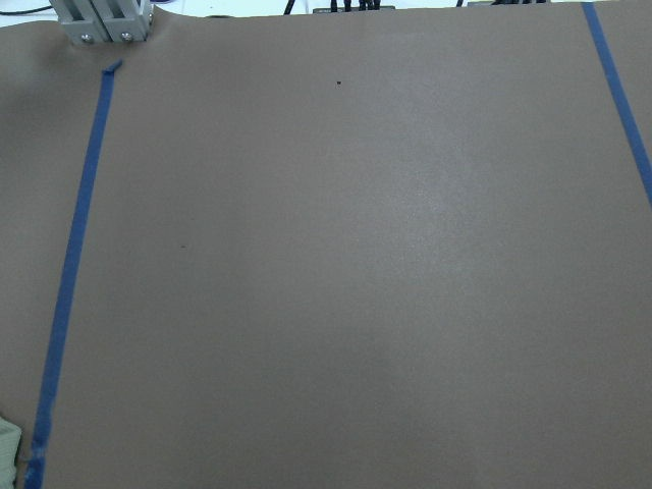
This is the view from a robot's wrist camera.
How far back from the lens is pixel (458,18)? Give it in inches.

15.8 in

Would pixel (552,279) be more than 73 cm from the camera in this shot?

no

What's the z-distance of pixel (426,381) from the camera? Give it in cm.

27.8 cm

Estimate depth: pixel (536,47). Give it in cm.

38.6 cm

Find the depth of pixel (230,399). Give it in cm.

27.5 cm

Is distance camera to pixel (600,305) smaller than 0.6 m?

yes

